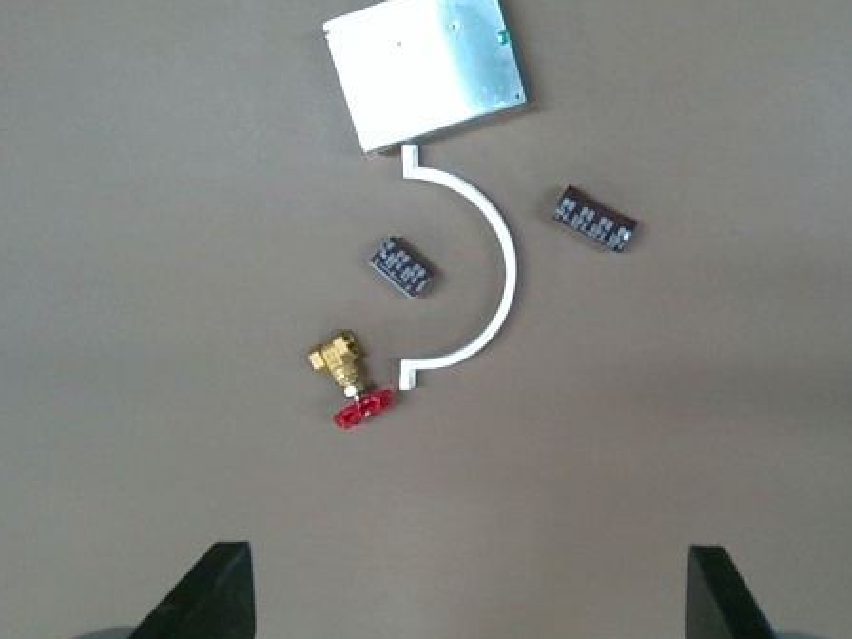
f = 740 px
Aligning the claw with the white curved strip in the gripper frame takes 2.7 inches left and 5.1 inches up.
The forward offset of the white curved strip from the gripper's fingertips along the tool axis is 16.6 inches.
